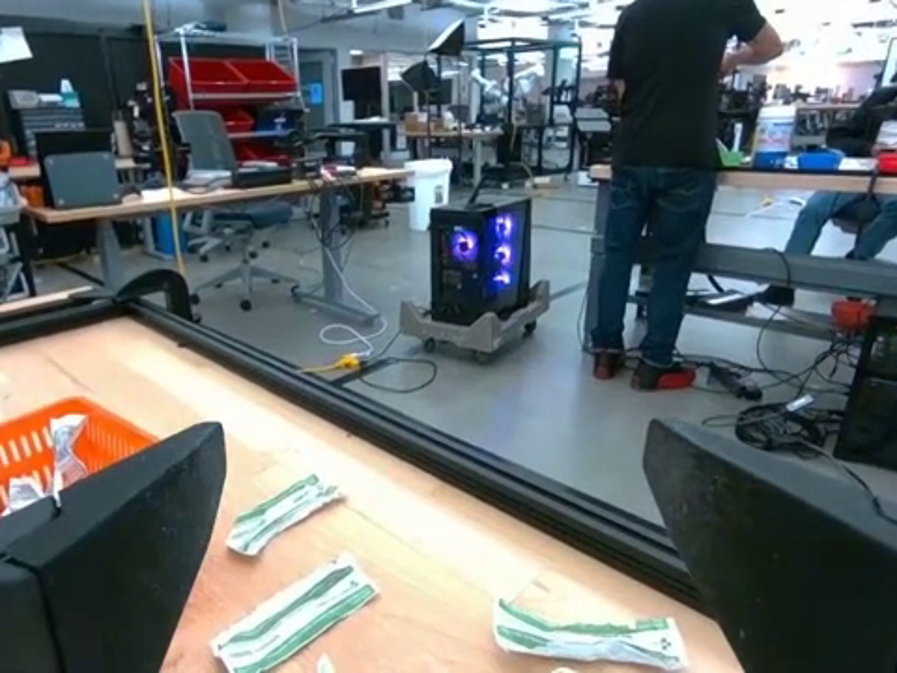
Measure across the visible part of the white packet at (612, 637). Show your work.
Actual size ≈ 8.1 cm
Opposite edges: (494, 625), (685, 646)
Apparent size = sqrt((685 - 494)^2 + (646 - 625)^2) = 192 px
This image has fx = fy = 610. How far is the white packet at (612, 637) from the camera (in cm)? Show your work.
Distance from the camera = focal length * actual size / apparent size = 610 * 8.1 / 192 = 25.7 cm
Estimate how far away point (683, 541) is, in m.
0.094
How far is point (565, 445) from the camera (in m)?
1.707
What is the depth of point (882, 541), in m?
0.062
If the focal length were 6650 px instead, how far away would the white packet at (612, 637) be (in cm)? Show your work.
Distance from the camera = focal length * actual size / apparent size = 6650 * 8.1 / 192 = 280.5 cm
